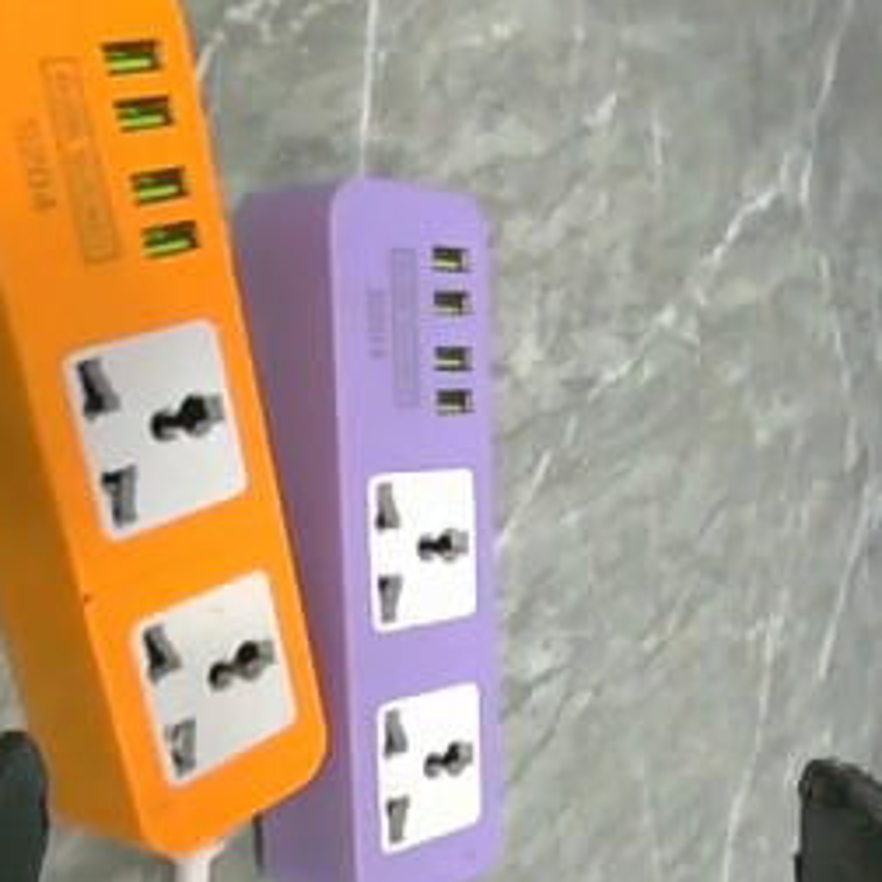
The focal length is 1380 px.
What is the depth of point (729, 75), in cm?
43.7
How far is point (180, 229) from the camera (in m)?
0.248
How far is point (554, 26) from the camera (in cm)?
36.8
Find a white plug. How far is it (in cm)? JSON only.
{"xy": [152, 411], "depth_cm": 24.7}
